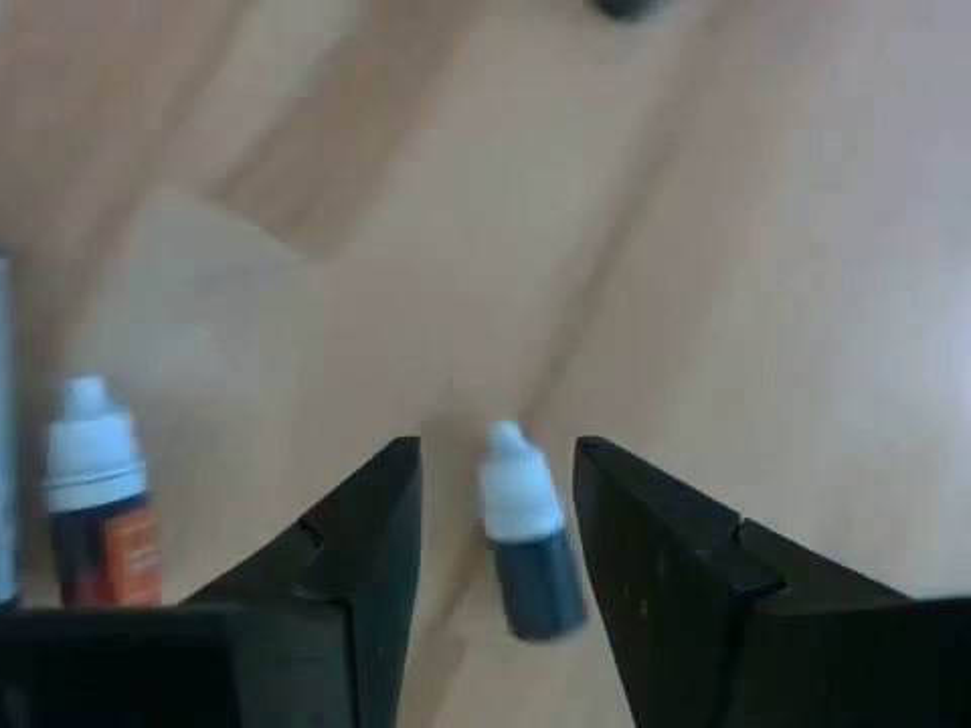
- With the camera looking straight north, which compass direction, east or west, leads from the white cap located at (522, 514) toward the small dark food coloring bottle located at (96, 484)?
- West
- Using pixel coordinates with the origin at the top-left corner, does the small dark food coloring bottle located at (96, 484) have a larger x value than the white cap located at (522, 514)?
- No
